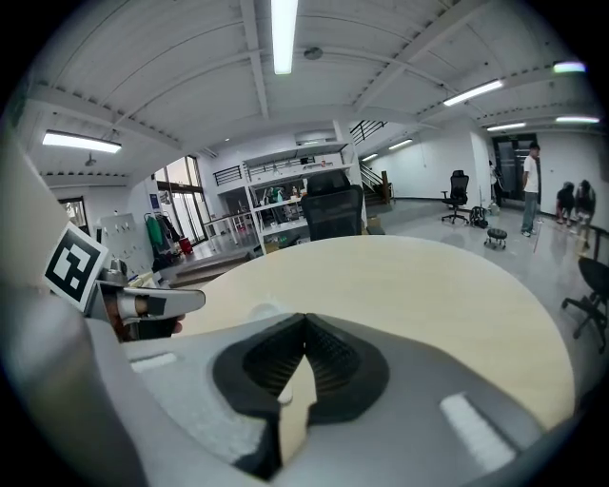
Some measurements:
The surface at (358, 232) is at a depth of 106.7 centimeters.
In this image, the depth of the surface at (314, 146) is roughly 210.6 centimeters.
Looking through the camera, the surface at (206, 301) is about 41.1 centimeters away.
